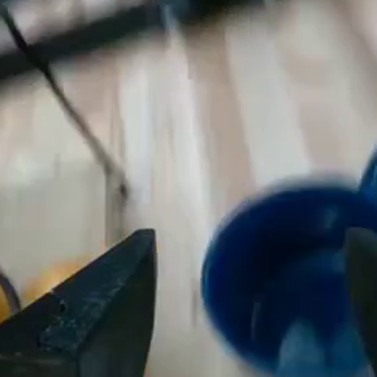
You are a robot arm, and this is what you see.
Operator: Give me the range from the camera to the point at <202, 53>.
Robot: around 511 mm
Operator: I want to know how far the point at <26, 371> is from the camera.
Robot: around 47 mm
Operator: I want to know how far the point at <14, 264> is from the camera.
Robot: around 358 mm
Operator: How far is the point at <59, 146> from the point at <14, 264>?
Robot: around 168 mm
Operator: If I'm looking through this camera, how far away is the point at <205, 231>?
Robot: around 379 mm
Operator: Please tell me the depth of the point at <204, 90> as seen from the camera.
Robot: around 475 mm
